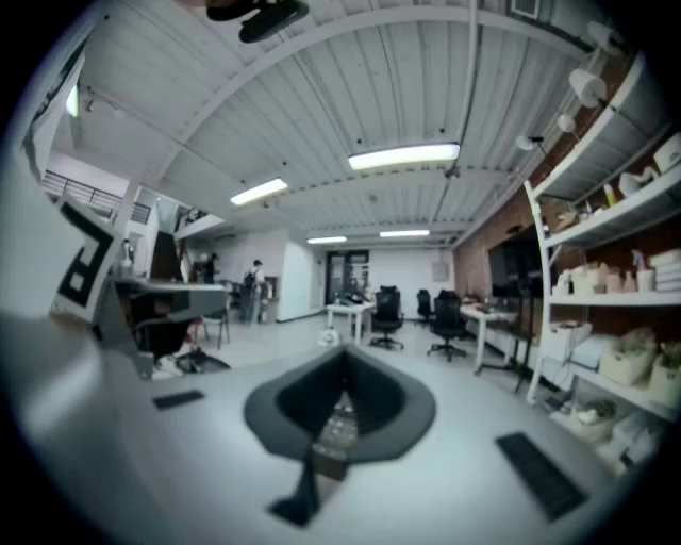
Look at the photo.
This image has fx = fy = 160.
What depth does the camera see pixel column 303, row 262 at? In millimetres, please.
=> 5316 millimetres
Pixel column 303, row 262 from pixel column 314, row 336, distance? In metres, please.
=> 2.732 metres
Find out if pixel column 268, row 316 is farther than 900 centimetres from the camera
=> no
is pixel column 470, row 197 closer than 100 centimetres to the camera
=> no
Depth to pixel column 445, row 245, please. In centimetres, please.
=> 477.1 centimetres
